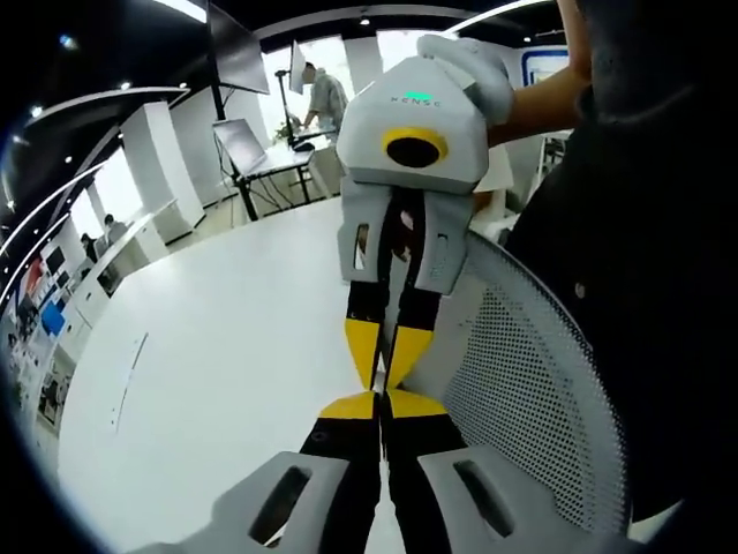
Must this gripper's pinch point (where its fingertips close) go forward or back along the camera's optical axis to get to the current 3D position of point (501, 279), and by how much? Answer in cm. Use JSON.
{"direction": "forward", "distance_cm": 6.6}

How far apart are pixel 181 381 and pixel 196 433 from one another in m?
0.116

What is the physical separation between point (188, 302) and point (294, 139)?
143.8 centimetres

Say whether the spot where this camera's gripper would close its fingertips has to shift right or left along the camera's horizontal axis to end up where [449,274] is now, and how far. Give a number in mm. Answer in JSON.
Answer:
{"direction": "right", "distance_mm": 44}

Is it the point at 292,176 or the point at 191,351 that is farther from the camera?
the point at 292,176

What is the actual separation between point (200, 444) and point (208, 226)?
394.1 cm

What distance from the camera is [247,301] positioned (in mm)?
438

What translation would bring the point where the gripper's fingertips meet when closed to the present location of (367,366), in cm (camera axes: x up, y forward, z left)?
(-0.2, 1.5, 0.3)

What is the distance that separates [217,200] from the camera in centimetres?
392.0

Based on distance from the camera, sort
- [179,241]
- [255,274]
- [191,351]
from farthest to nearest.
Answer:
[179,241]
[255,274]
[191,351]

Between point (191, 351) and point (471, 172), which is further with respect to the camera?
point (191, 351)

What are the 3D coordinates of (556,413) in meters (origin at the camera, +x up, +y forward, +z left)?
(-0.099, 0.122, -0.132)

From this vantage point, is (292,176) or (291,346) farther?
(292,176)

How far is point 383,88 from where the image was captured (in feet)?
0.238

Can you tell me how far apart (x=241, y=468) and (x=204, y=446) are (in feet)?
0.246

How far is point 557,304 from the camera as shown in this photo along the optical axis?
0.137m

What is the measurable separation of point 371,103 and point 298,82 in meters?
1.685

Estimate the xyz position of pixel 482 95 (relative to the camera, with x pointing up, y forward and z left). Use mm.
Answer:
(84, 81, -49)

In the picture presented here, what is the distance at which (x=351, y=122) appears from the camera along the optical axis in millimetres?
84

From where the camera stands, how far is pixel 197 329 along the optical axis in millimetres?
397

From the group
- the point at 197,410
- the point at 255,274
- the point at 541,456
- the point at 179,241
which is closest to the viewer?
the point at 541,456

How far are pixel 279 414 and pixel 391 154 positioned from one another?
0.307 meters

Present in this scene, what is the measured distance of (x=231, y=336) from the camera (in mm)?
371

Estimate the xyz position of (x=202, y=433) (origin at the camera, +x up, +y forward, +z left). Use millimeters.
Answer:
(-223, 231, 250)

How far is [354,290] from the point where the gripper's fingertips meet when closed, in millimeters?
47

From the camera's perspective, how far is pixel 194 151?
3139 mm

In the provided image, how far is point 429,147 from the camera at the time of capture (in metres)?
0.087
